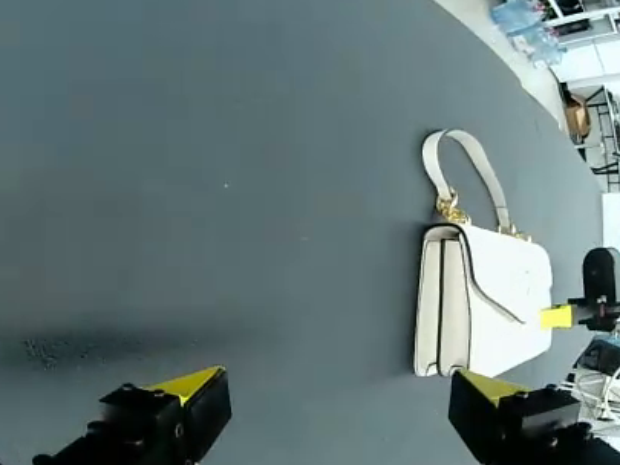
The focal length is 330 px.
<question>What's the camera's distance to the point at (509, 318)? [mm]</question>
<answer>Its depth is about 251 mm.</answer>
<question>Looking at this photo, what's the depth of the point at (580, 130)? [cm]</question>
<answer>Close to 342.1 cm.</answer>
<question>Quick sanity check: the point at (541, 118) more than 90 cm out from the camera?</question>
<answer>No</answer>
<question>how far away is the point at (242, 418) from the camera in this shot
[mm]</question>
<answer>Estimated at 185 mm.</answer>
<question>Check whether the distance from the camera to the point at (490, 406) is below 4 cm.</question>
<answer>No</answer>
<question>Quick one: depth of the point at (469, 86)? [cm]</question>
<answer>34.7 cm.</answer>
